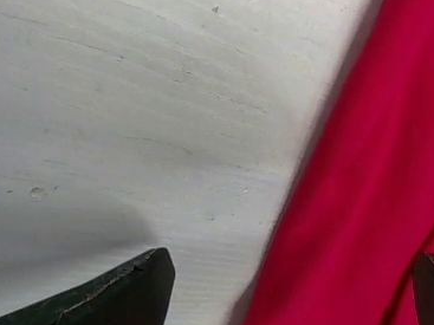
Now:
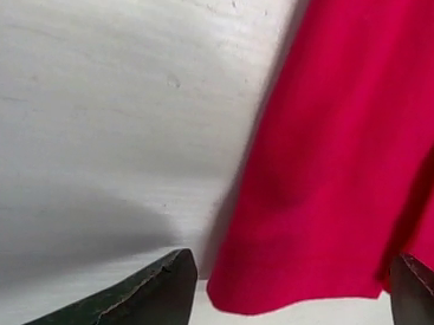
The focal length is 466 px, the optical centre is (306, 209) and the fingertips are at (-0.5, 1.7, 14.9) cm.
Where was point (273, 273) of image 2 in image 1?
out of view
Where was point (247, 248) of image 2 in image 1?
out of view
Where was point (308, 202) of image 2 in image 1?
[314, 292]
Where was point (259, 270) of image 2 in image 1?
out of view
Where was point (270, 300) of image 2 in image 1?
out of view
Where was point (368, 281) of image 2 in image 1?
out of view
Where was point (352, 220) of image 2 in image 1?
[348, 314]
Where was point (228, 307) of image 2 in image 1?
out of view
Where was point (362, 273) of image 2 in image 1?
out of view
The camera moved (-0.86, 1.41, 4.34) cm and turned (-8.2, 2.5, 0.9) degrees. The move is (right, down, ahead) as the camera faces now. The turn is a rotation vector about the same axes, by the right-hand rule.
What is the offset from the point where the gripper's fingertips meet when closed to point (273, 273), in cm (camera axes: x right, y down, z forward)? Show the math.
In image 1: out of view, so can't triangulate
Estimated depth ≈ 17.4 cm
Right of the camera = (x − centre x) × depth / focal length = (273 − 306) × 17.4 / 466 = -1.2 cm
Down from the camera = (y − centre y) × depth / focal length = (273 − 209) × 17.4 / 466 = 2.4 cm
From the fingertips = (right, down, depth) − fingertips = (-1.2, 2.4, 17.4) − (-0.5, 1.7, 14.9) = (-0.7, 0.7, 2.5) cm
Would closing now pinch that exact spot? no
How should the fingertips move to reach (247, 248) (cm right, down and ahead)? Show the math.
In image 1: out of view, so can't triangulate
Estimated depth ≈ 16.1 cm
Right of the camera = (x − centre x) × depth / focal length = (247 − 306) × 16.1 / 466 = -2.0 cm
Down from the camera = (y − centre y) × depth / focal length = (248 − 209) × 16.1 / 466 = 1.3 cm
From the fingertips = (right, down, depth) − fingertips = (-2.0, 1.3, 16.1) − (-0.5, 1.7, 14.9) = (-1.5, -0.4, 1.2) cm
Would closing now pinch that exact spot? maybe
